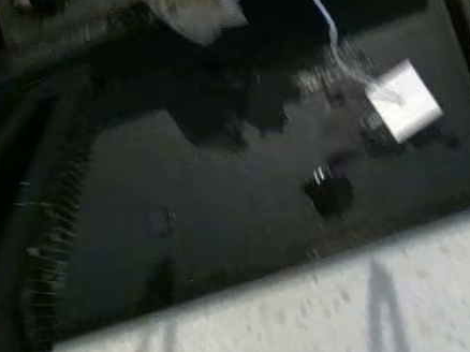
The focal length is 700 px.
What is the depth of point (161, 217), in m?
0.258
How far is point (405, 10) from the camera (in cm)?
25.4
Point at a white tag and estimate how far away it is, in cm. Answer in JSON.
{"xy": [406, 105], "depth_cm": 25.5}
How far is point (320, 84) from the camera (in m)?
0.256
